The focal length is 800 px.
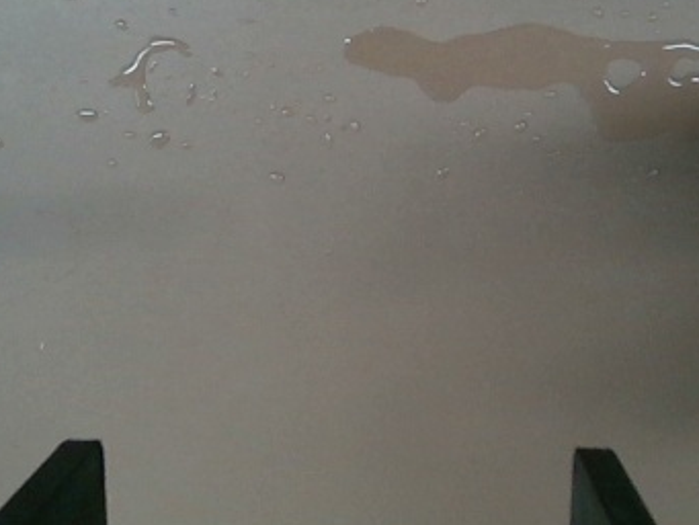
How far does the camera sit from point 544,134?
0.445 meters

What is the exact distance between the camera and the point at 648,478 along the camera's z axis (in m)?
0.536

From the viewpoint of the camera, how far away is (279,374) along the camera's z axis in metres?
0.520

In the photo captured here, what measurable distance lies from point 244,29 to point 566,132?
0.623 ft

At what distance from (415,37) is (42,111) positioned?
0.715 ft

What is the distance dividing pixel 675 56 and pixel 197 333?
0.329 meters

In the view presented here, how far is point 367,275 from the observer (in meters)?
0.488

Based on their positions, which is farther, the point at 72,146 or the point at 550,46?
the point at 72,146

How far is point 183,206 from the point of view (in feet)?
1.566

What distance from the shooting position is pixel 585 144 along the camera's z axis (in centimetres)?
44.6

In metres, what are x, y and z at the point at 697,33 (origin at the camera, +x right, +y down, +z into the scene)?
(0.191, -0.125, 0.416)

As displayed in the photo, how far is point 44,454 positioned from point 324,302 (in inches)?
8.85

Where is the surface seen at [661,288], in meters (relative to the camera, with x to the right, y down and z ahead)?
(0.191, 0.015, 0.479)

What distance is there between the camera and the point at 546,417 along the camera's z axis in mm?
521

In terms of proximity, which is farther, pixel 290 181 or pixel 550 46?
pixel 290 181

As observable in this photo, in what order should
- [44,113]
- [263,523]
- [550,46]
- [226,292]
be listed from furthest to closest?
1. [263,523]
2. [226,292]
3. [44,113]
4. [550,46]

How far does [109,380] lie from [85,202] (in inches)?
4.82

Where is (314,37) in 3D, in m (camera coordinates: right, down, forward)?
(-0.019, -0.124, 0.431)

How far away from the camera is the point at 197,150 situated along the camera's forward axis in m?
0.462

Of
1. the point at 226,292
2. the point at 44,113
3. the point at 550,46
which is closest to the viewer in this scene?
the point at 550,46

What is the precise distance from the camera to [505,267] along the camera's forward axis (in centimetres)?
48.0

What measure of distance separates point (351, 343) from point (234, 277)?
0.275 ft
